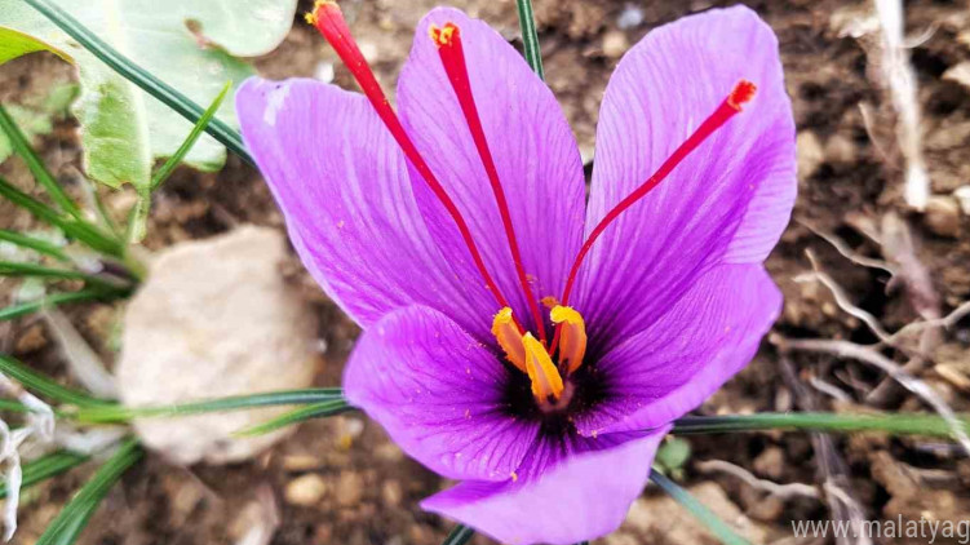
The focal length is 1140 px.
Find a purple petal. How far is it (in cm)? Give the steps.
Position in the image: (512, 150)
Edges: (434, 10), (561, 287)
Size in pixels = sqrt((561 - 434)**2 + (287 - 10)**2) = 305 px
Physical size ~ 3.7 cm
Depth = focal length * physical size / size in pixels = 1140 * 3.7 / 305 = 13.8 cm
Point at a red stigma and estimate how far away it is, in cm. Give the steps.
Position in the image: (482, 146)
Edges: (443, 27), (544, 342)
Size in pixels = sqrt((544 - 443)**2 + (342 - 27)**2) = 331 px
Physical size ~ 3.5 cm
Depth = focal length * physical size / size in pixels = 1140 * 3.5 / 331 = 12.1 cm
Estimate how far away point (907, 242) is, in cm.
16.8
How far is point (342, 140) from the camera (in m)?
0.13
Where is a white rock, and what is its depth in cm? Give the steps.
Position in the image: (213, 342)
Edges: (175, 459), (255, 229)
Size in pixels = sqrt((255 - 175)**2 + (459 - 229)**2) = 244 px
Physical size ~ 3.8 cm
Depth = focal length * physical size / size in pixels = 1140 * 3.8 / 244 = 17.8 cm
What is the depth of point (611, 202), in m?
0.14
